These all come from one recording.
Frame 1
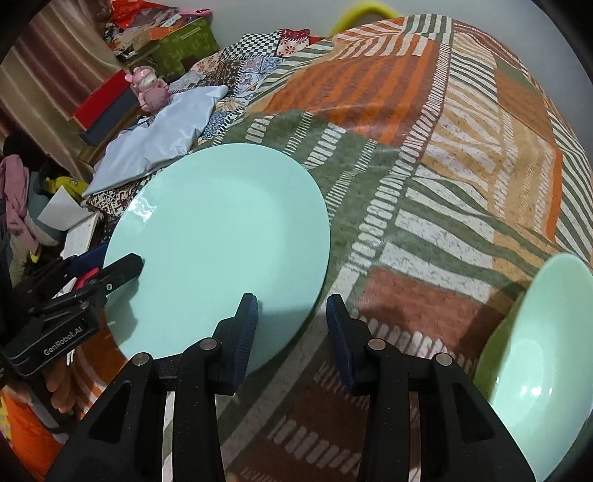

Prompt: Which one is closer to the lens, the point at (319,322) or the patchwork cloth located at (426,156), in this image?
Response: The point at (319,322).

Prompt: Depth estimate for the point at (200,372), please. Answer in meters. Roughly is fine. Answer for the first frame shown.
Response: 0.06 m or so.

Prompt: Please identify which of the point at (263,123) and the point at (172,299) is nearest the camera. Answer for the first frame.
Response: The point at (172,299), by the look of it.

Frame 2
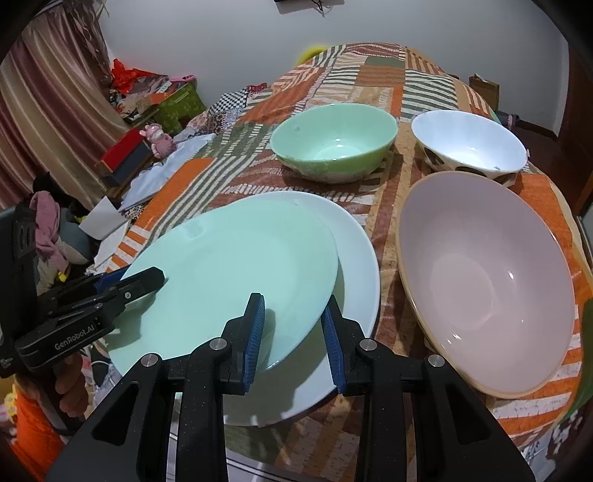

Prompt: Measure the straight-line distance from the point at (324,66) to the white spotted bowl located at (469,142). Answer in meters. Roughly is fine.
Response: Approximately 0.47 m.

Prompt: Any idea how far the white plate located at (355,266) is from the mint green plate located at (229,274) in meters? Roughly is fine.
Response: I get 0.09 m.

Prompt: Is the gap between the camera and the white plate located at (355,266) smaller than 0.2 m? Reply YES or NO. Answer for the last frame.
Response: YES

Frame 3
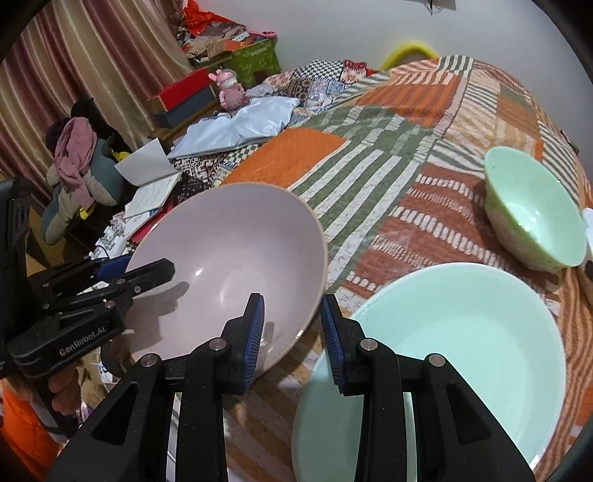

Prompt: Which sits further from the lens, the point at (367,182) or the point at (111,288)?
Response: Looks like the point at (367,182).

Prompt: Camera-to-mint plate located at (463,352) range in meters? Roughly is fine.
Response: It's 0.10 m away.

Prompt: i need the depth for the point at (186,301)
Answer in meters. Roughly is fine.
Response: Its depth is about 0.17 m.

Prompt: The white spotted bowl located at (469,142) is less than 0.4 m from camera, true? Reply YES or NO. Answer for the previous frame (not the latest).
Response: YES

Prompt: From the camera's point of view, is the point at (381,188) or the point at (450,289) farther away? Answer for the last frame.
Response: The point at (381,188) is deeper.

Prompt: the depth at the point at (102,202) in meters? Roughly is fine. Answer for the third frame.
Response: That's 0.74 m.

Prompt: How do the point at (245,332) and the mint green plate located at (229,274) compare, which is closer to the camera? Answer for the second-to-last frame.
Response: It's the point at (245,332).

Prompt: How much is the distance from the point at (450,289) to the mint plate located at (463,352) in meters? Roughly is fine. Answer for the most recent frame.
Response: Around 0.04 m, point to point.

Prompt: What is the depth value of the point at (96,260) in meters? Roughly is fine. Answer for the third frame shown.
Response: Roughly 0.14 m from the viewpoint.

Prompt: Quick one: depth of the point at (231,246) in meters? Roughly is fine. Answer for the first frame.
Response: About 0.15 m.

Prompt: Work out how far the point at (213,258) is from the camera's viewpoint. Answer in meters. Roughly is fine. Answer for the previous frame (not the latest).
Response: It's 0.17 m away.

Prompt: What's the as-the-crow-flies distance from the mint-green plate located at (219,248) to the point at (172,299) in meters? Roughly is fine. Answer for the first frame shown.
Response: I get 0.05 m.

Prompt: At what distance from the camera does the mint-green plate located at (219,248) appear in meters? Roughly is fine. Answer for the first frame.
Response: The camera is 0.15 m from the mint-green plate located at (219,248).

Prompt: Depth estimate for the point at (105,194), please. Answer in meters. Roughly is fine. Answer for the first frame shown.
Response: 0.44 m from the camera.

